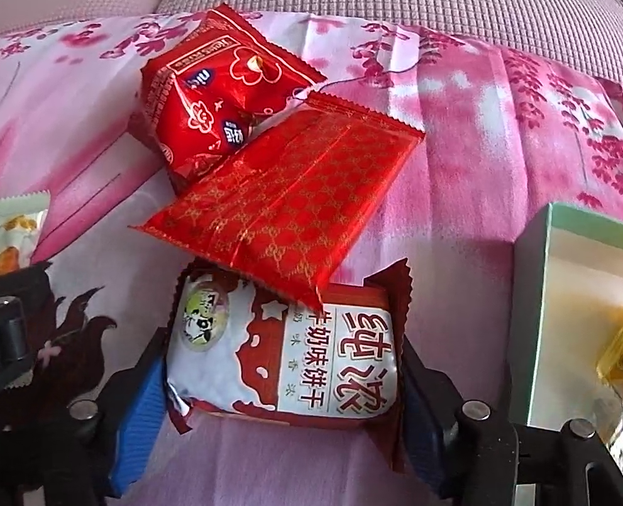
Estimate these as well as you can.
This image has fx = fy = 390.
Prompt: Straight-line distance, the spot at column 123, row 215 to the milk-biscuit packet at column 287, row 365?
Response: 97 mm

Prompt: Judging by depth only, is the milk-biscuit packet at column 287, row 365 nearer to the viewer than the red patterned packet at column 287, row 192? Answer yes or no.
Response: yes

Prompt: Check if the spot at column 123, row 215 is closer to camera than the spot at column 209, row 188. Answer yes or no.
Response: no

